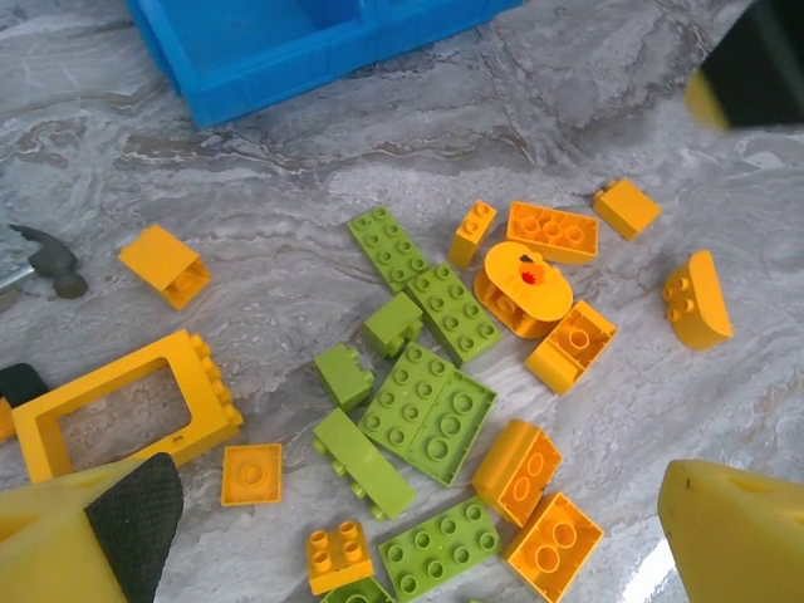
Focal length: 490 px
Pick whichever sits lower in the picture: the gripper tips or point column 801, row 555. Point column 801, row 555
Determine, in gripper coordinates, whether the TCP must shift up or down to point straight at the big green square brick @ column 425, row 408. Down
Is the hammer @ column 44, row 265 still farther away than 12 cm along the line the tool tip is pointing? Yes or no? Yes
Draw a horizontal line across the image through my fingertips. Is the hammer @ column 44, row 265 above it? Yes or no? Yes
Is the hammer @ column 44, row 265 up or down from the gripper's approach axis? Down
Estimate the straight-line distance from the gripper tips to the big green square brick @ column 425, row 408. 19.8 cm
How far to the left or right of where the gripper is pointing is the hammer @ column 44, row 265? Left 23.7 cm
